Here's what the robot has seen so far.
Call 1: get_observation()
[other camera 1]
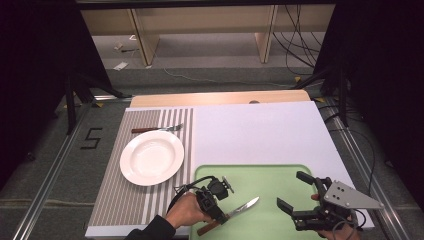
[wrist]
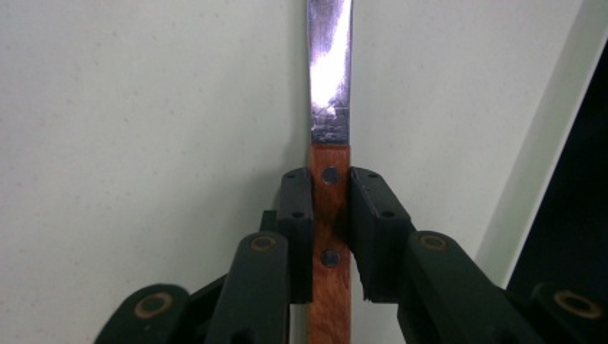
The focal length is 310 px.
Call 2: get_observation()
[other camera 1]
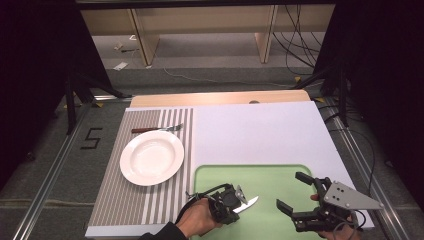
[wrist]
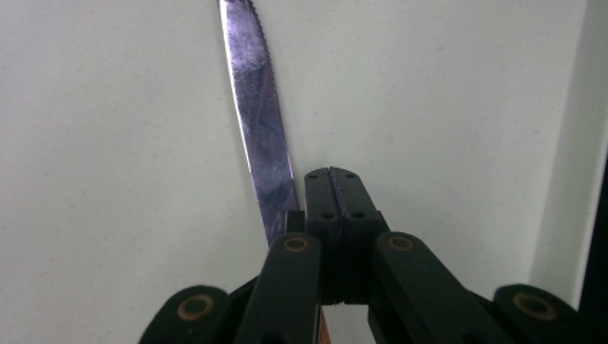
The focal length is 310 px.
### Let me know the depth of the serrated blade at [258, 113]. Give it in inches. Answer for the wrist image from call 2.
3.9 in

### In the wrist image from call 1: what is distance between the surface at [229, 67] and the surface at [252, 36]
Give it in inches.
0.6 in

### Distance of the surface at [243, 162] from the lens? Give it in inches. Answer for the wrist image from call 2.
3.9 in

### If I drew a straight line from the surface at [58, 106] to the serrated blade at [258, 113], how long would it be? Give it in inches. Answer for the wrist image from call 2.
3.0 in

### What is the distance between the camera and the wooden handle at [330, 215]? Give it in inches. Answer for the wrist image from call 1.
3.8 in

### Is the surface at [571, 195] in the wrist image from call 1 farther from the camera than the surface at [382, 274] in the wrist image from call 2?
Yep

